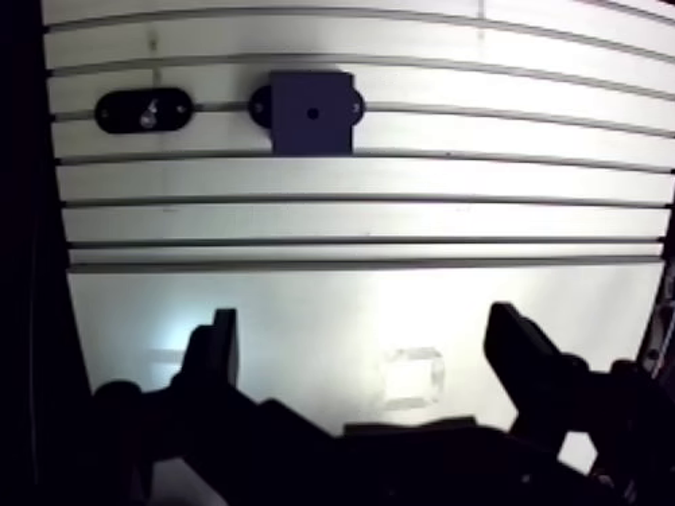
- width of the dark block in scene: 7 cm
- the dark block at pixel (x=333, y=90)–the dark oval holder at pixel (x=116, y=113) distance: 22 cm
- depth at the dark oval holder: 50 cm
